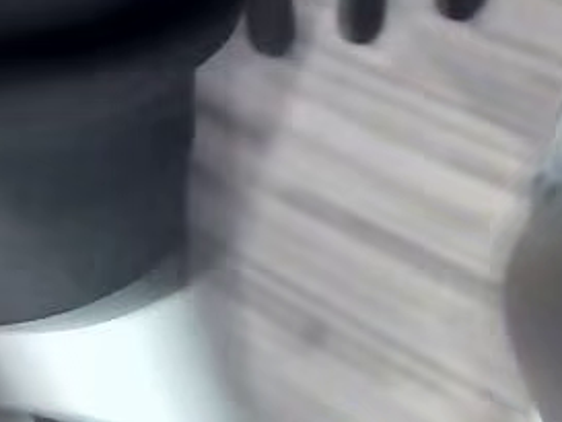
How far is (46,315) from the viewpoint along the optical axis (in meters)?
0.104

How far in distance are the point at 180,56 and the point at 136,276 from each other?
0.161 feet

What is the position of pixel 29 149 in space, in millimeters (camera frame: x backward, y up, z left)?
(-70, 7, 27)

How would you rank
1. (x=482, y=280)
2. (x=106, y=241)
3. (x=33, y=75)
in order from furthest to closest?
(x=482, y=280) > (x=106, y=241) > (x=33, y=75)

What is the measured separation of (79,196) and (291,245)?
0.595 metres

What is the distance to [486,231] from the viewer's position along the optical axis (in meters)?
0.553

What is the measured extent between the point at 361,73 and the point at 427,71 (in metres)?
0.068

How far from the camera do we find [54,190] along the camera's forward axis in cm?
7.7

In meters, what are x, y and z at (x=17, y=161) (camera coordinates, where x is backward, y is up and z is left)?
(-0.072, 0.006, 0.029)

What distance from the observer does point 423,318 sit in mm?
599

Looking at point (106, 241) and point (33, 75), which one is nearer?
point (33, 75)

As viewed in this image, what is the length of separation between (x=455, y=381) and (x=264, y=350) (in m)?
0.214

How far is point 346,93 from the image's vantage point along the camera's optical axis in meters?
0.613

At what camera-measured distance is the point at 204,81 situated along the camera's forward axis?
698 mm

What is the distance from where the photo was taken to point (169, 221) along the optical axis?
0.102 metres

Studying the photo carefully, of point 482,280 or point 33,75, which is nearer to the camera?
point 33,75

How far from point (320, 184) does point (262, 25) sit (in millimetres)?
470

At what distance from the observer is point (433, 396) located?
23.84 inches

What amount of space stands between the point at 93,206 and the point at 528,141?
50.8 cm

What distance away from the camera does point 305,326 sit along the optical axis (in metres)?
0.674

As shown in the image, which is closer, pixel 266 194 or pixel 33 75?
pixel 33 75

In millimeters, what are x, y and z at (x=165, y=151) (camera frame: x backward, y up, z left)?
(-85, 8, 16)

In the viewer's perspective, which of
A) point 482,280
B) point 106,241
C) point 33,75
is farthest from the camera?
point 482,280
